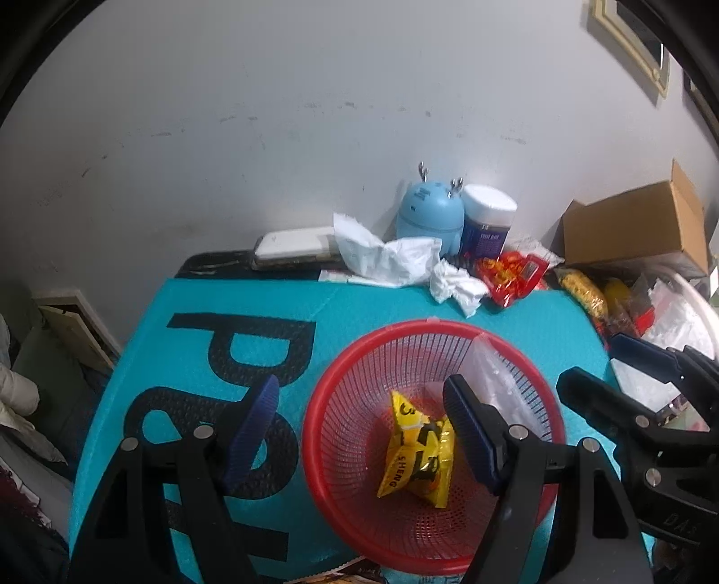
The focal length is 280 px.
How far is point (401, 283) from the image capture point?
1.021 feet

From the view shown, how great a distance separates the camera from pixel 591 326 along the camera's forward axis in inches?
10.53

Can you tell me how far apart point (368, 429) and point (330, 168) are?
29.7cm

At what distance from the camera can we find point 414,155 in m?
0.308

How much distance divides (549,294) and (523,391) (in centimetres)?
20.8

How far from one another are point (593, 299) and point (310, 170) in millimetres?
417

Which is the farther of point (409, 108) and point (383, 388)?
point (409, 108)

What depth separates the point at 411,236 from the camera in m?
0.314

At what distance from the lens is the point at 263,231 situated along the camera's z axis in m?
0.376

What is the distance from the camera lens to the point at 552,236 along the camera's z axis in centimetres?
38.4

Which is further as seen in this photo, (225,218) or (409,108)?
(225,218)

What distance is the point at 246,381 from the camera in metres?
0.224

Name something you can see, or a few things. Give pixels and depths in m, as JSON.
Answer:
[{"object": "yellow snack packet", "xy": [415, 454], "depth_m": 0.149}, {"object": "red basket", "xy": [341, 386], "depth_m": 0.175}]

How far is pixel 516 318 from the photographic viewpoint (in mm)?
284

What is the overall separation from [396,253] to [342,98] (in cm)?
19.7

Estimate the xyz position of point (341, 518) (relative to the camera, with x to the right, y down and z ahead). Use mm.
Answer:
(-8, 110, 109)

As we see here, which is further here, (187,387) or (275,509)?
(187,387)

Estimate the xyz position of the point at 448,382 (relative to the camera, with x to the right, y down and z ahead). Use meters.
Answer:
(0.039, 0.033, 0.109)
